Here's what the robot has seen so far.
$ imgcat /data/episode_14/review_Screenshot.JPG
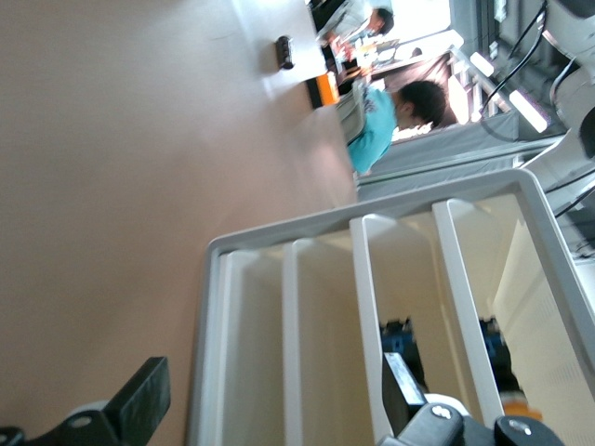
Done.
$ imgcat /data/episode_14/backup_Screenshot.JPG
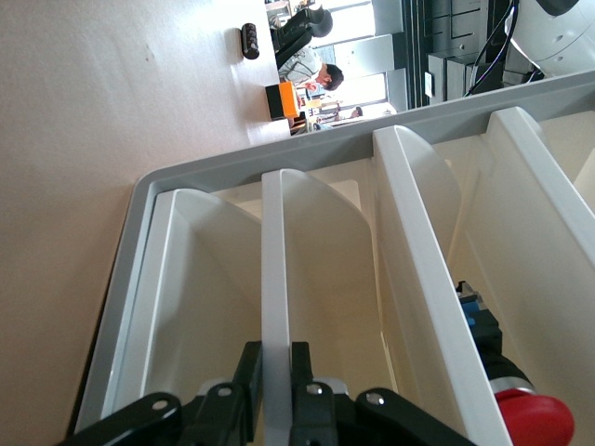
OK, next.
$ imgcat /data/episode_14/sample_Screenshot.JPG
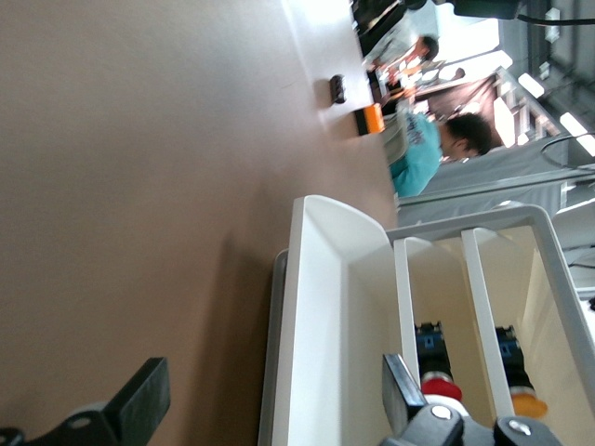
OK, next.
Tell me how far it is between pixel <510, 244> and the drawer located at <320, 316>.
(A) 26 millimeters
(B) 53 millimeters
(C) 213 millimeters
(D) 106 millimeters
C
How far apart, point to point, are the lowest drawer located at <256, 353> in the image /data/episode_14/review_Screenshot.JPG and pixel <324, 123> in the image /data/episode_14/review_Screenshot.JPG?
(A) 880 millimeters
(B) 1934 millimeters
A
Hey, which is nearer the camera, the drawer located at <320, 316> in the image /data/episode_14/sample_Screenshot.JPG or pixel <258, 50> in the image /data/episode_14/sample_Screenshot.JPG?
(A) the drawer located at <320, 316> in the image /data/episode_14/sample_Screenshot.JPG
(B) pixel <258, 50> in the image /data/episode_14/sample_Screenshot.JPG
A
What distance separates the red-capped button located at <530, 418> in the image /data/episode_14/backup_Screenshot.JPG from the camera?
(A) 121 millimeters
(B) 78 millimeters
A
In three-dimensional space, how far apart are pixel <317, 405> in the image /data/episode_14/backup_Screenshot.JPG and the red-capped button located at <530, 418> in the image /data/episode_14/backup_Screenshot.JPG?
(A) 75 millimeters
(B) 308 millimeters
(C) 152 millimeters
A
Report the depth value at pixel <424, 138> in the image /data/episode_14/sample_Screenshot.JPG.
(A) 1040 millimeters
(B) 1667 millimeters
B
